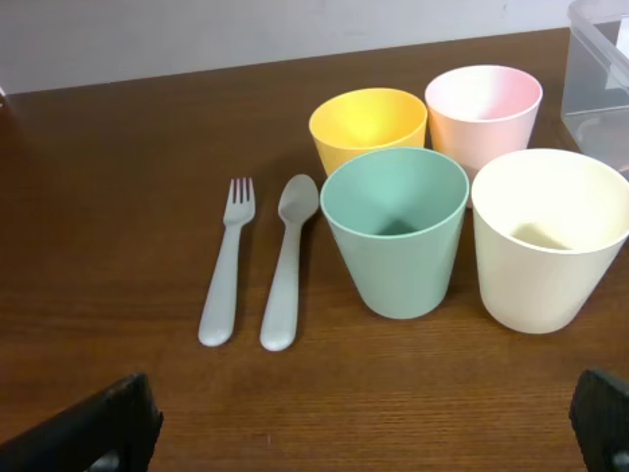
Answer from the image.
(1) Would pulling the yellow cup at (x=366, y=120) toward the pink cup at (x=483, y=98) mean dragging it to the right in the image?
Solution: yes
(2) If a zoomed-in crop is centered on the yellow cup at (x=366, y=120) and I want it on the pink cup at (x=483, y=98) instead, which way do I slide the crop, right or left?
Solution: right
